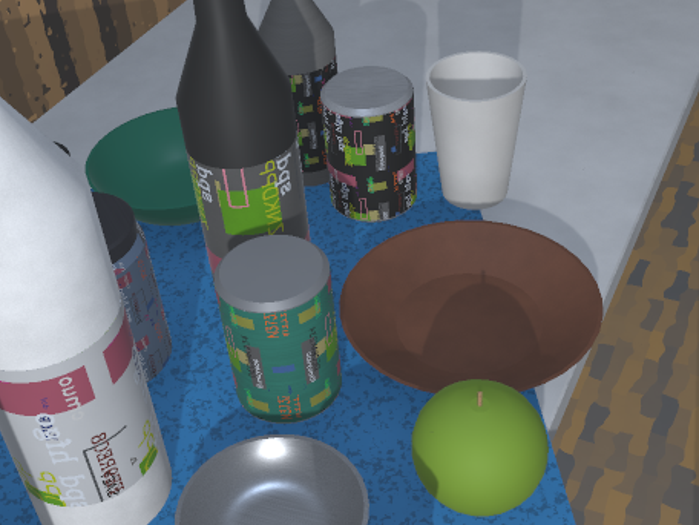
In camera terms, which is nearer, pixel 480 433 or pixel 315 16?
pixel 480 433

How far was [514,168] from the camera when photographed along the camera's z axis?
2.906ft

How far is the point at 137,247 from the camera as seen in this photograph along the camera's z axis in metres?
0.66

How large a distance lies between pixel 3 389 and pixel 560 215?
48.0 cm

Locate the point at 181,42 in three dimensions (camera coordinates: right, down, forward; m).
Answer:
(-0.187, -0.246, 1.115)

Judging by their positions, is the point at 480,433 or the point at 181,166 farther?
the point at 181,166

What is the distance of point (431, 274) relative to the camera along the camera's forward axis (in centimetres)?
77.5

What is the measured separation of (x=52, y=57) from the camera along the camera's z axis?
3.843 feet

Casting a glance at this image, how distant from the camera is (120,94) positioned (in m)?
1.04

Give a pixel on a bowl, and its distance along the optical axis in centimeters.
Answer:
(269, 513), 61.8 centimeters

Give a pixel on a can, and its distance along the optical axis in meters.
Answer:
(279, 327), 0.615 meters

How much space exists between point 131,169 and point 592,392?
1.11 metres

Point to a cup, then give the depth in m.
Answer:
(475, 125), 0.777 m

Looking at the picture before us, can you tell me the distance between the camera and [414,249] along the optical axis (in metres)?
0.78

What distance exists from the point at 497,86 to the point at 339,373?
0.29 meters

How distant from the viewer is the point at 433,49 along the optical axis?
41.68 inches

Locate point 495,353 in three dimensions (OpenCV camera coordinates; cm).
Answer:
(10.3, 6.4, 70.8)

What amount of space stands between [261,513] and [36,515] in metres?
0.15

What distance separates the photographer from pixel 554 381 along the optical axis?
692 millimetres
